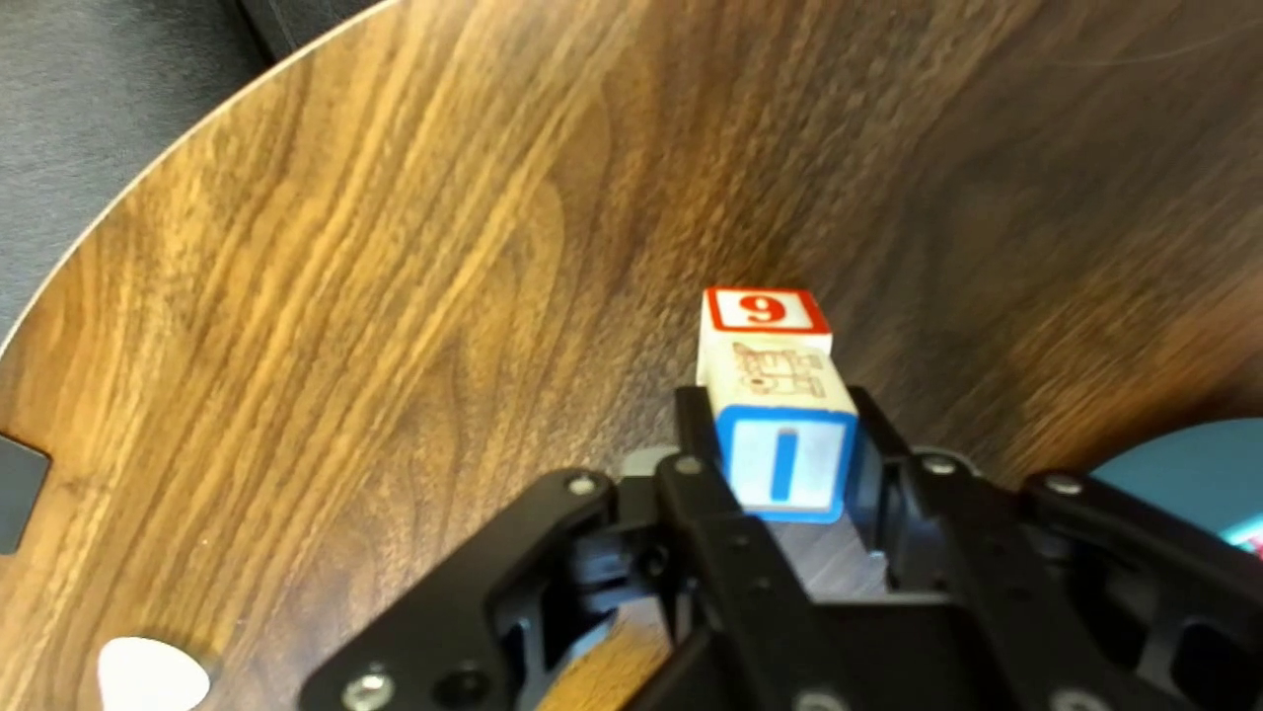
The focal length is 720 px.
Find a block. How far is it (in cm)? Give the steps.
Location: (786, 421)
Edge pixels: (716, 427), (856, 427)
Apparent size = 856 − 716 = 140 px
Physical size ≈ 2.9 cm
Depth = focal length × physical size / apparent size = 720 × 2.9 / 140 = 14.9 cm
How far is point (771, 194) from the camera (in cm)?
19.1
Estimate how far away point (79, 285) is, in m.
0.202
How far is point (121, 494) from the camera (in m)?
0.235
